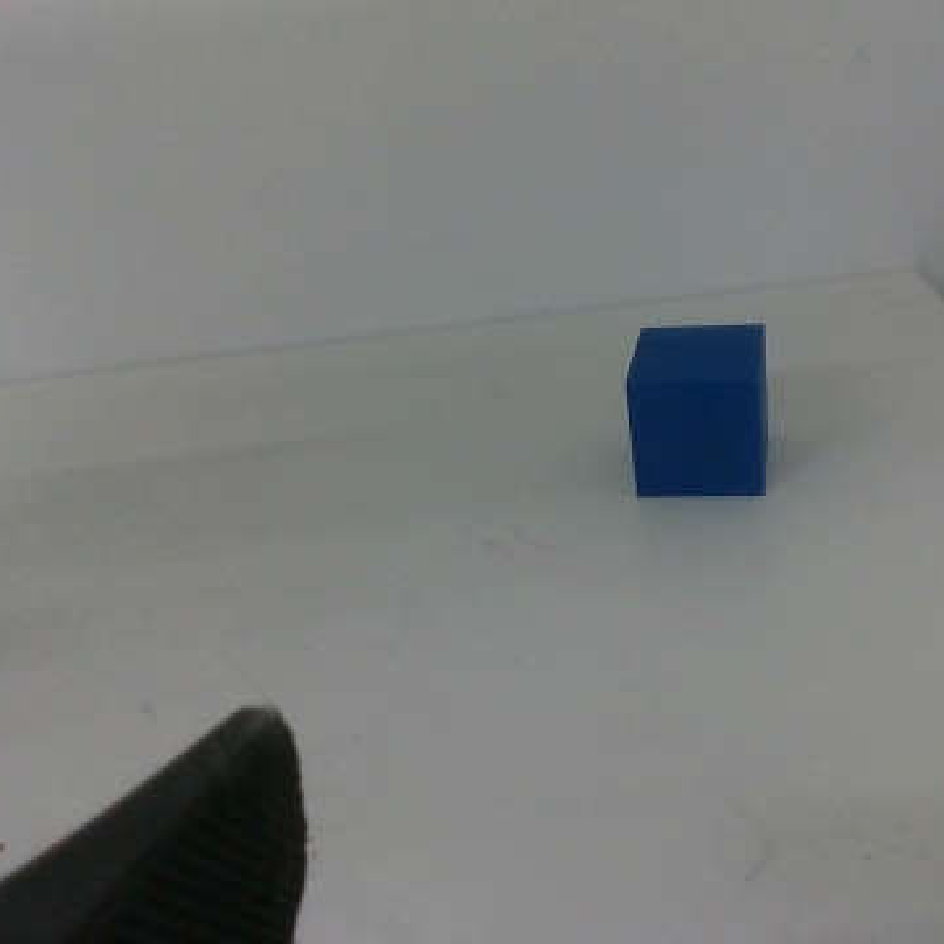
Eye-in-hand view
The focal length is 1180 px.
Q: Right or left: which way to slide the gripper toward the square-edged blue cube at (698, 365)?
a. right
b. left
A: a
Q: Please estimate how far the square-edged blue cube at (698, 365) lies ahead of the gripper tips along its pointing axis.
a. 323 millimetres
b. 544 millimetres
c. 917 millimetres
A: a
